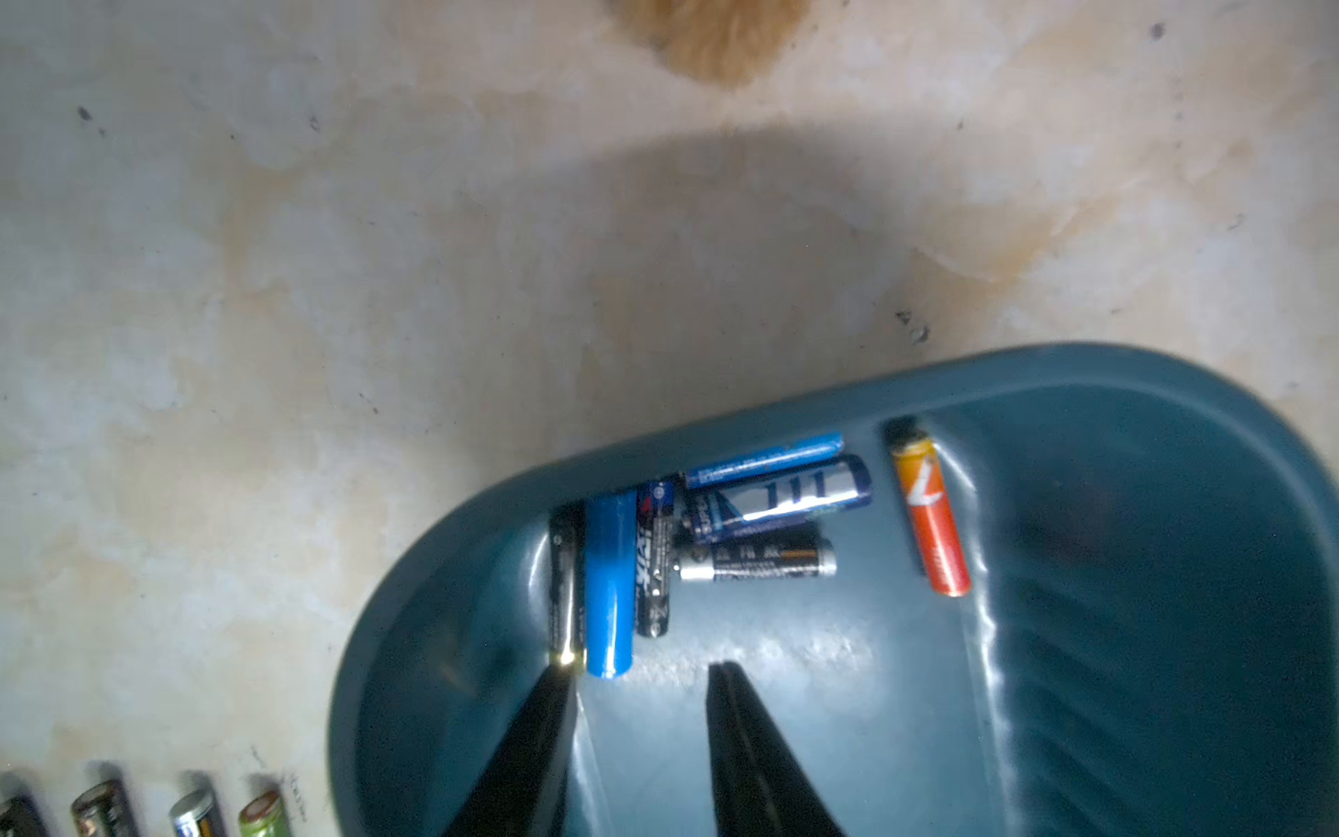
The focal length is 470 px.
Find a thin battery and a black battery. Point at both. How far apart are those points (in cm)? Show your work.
Thin battery: pixel (736, 510), depth: about 11.9 cm
Black battery: pixel (788, 553), depth: about 12.5 cm
Offset in the image plane: about 1.9 cm
Depth offset = 12.5 - 11.9 = 0.6 cm
Distance = sqrt(offset in the image plane^2 + depth offset^2) = sqrt(1.9^2 + 0.6^2) = 2.0 cm
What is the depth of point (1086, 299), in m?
0.129
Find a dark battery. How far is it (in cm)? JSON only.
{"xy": [657, 527], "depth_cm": 12.2}
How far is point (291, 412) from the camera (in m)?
0.134
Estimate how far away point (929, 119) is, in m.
0.123
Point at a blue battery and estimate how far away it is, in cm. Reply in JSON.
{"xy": [611, 510], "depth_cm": 12.1}
